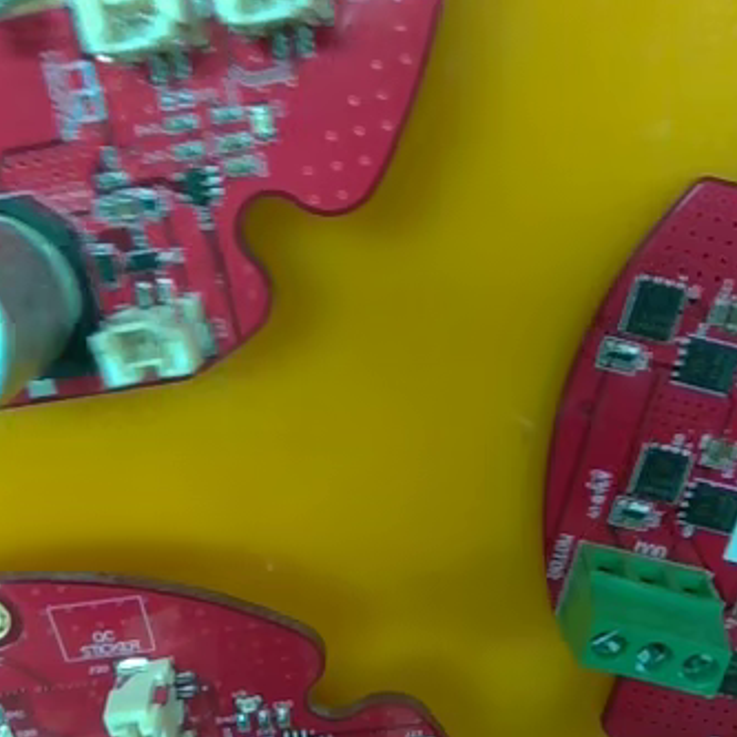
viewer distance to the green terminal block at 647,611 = 3.7in.
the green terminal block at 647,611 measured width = 0.7in.
